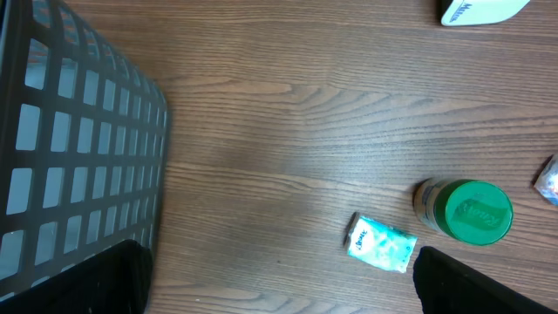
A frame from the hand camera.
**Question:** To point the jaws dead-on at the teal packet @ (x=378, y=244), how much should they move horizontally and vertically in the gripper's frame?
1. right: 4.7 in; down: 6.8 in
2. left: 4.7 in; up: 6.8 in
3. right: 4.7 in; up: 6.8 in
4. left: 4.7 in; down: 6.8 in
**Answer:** 1. right: 4.7 in; down: 6.8 in

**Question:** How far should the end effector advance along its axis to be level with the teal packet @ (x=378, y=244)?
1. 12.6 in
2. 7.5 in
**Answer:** 2. 7.5 in

